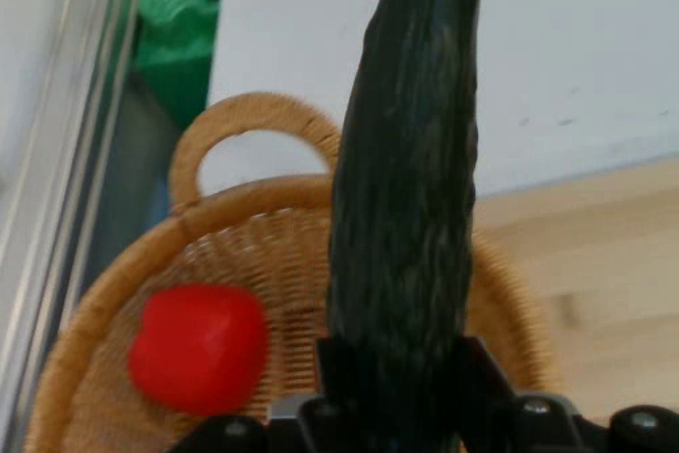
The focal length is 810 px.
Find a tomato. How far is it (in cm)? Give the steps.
Location: (197, 346)
Edge pixels: (181, 411), (219, 284)
Span in the image = √((219 - 181)² + (411 - 284)²) = 133 px
Real span ≈ 7.0 cm
Depth = focal length · real span / span in the image = 810 · 7.0 / 133 = 42.6 cm
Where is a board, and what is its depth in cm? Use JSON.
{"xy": [585, 286], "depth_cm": 43.7}
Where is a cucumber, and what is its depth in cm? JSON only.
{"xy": [413, 192], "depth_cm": 16.1}
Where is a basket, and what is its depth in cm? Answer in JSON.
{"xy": [110, 365], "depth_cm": 46.6}
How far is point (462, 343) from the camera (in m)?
0.17
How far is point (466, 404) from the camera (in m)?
0.16
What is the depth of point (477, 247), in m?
0.39
